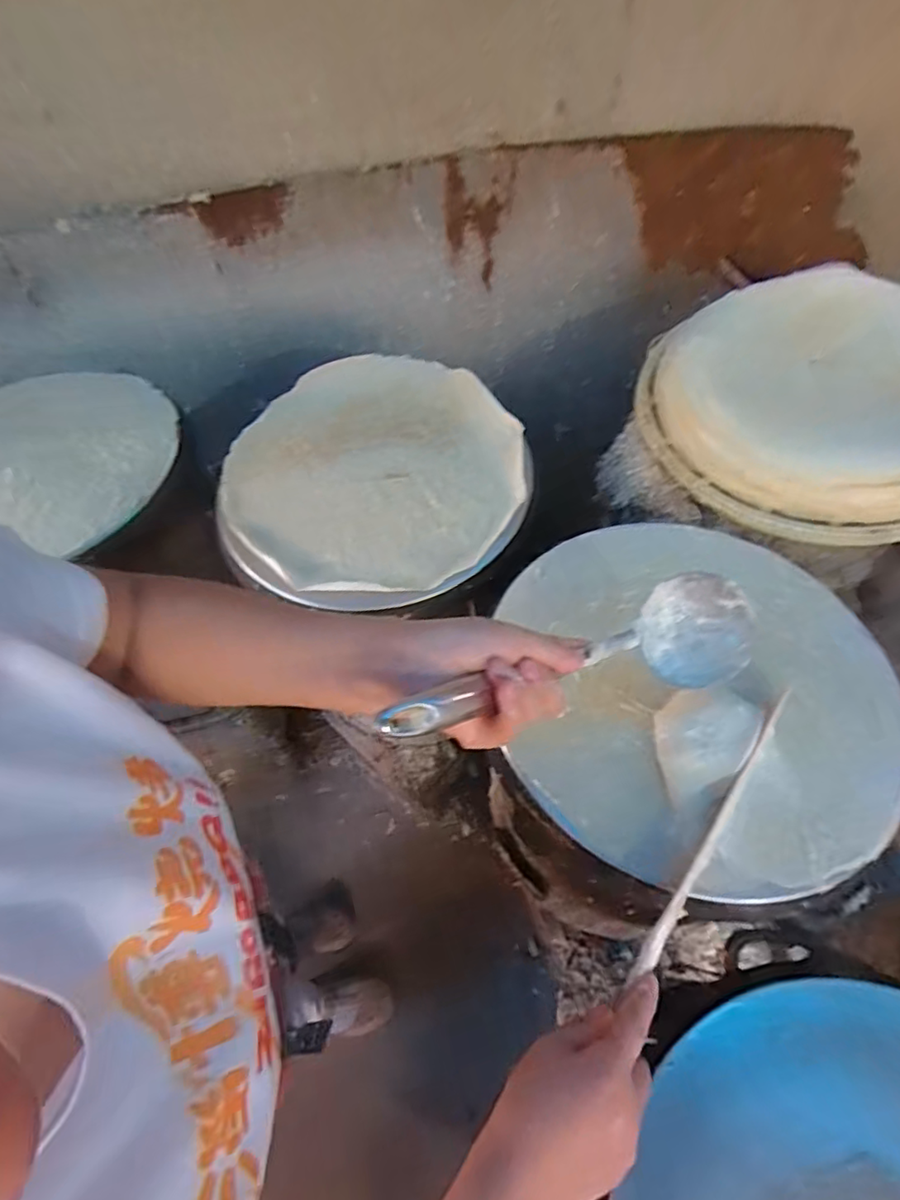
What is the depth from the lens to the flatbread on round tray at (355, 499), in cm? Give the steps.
Edges: (217, 483), (532, 483)
Physical span parallel to the image plane ≈ 37.2 cm
Apparent span = 532 - 217 = 315 px
Focal length ≈ 580 px
Distance from the camera = focal length * physical span / apparent span = 580 * 37.2 / 315 = 68.5 cm
